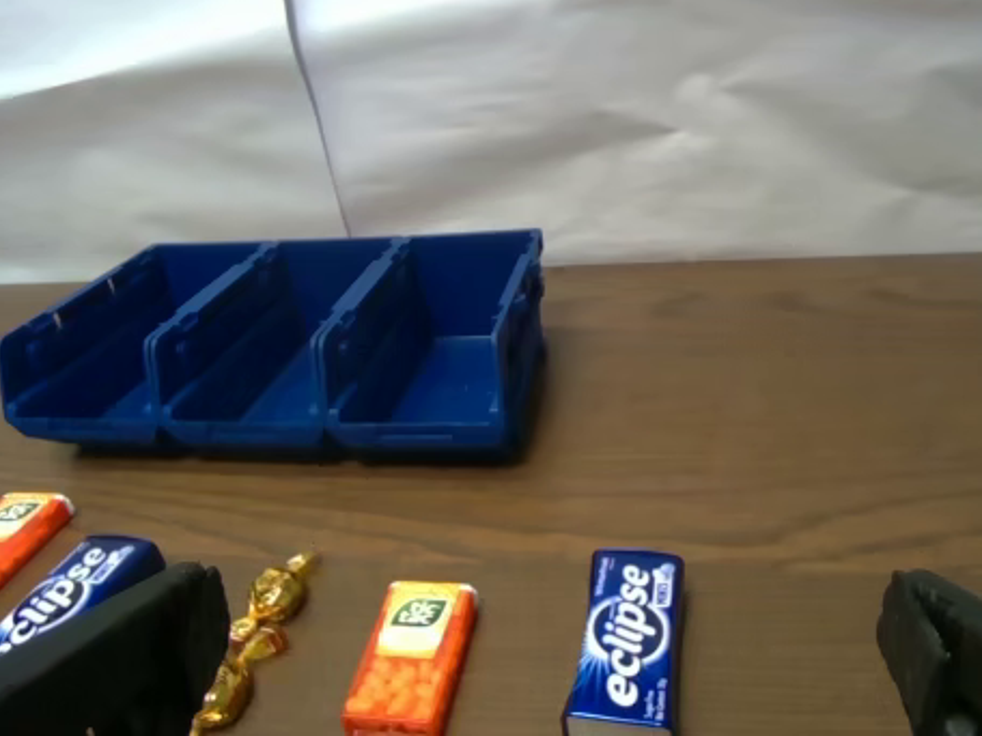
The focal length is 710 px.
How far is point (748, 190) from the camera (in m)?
0.573
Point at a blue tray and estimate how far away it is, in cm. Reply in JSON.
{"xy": [356, 345], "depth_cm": 40.3}
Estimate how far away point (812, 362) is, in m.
0.460
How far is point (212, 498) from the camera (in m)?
0.391
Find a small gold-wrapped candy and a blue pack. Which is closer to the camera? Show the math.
Small gold-wrapped candy: at (227, 700), depth: about 8.9 cm
Blue pack: at (623, 700), depth: about 24.1 cm
Compare the depths: 8.9 < 24.1
Closer: small gold-wrapped candy
